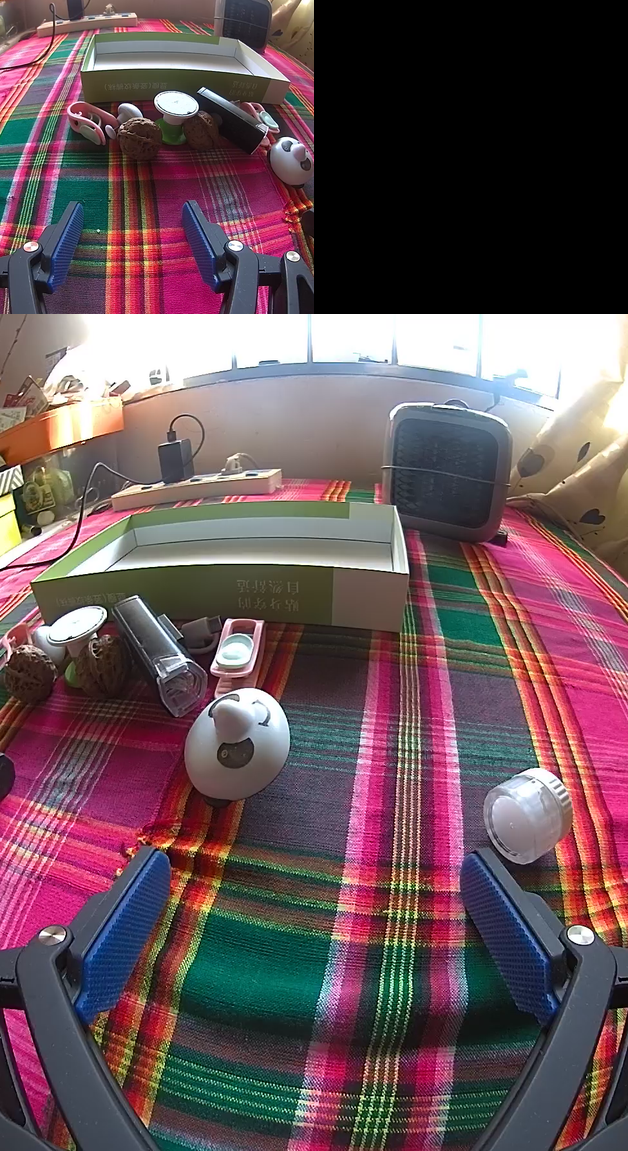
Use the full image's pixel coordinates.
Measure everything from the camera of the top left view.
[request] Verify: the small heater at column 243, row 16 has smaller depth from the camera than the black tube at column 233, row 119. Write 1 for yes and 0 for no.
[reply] 0
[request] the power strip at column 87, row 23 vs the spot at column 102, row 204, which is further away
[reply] The power strip at column 87, row 23.
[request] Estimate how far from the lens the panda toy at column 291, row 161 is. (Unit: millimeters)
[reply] 142 mm.
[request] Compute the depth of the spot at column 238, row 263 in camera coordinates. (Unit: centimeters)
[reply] 6.8 cm.
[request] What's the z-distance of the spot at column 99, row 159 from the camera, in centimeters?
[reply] 14.9 cm.
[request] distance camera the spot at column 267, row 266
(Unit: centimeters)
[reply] 6.8 cm.
